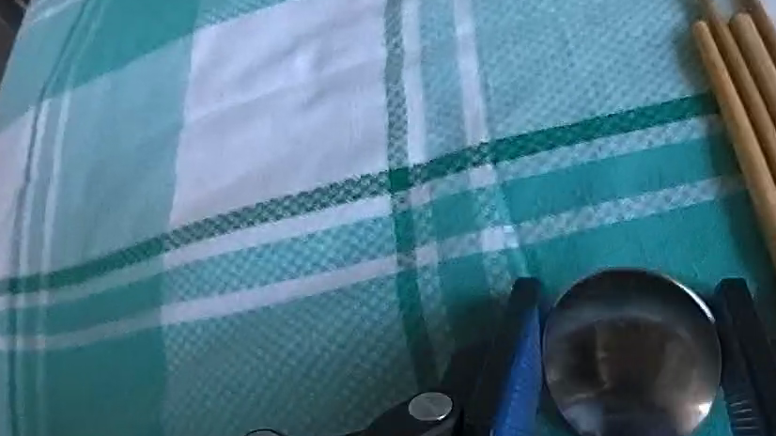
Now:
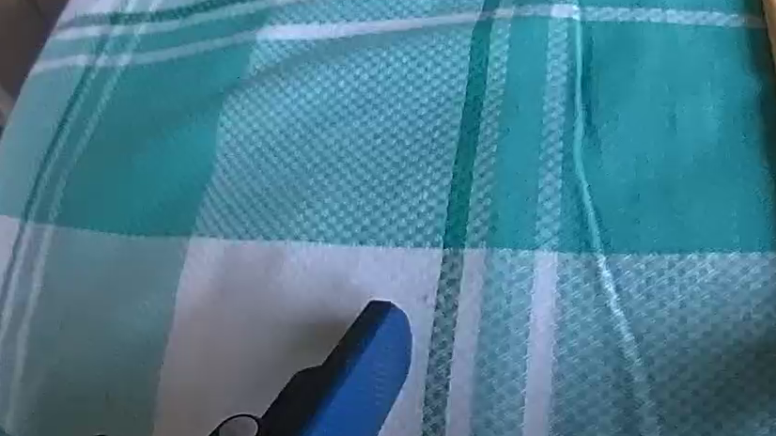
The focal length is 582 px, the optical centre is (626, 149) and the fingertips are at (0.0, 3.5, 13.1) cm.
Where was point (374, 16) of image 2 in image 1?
[276, 276]
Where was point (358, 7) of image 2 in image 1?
[254, 267]
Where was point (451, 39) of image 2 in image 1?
[375, 302]
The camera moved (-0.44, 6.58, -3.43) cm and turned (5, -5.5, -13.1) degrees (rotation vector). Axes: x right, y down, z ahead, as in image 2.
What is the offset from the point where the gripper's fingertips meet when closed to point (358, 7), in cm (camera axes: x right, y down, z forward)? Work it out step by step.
In image 1: (254, 267)
Lens distortion: too large to triangulate
Depth ≈ 16.9 cm
Right of the camera ≈ -8.6 cm
Down from the camera ≈ -4.6 cm
Offset = (right, down, depth) - fingertips = (-8.6, -4.6, 16.9) - (0.0, 3.5, 13.1) = (-8.6, -8.1, 3.8) cm
Between the fingers? no
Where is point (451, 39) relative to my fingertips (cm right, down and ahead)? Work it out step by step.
In image 1: (375, 302)
Lens distortion: large, but it mostly cancels out here
With the camera's turn undone = (375, 302) rotated by (-5, 5.5, 13.1) degrees = (401, 296)
Parallax in y = 296 - 39 = 257 px
Pixels from centre = 296 - 149 = 147 px
Depth = (focal length · move down - pixels from centre · move ahead) / parallax = (582 · 6.58 - 147 · (-3.43)) / 257 = (3829.56 - (-504.21)) / 257 = 4333.77 / 257 = 16.9 cm
Right of the camera ≈ -5.3 cm
Down from the camera ≈ -3.3 cm
Offset = (right, down, depth) - fingertips = (-5.3, -3.3, 16.9) - (0.0, 3.5, 13.1) = (-5.3, -6.8, 3.8) cm
Between the fingers? no
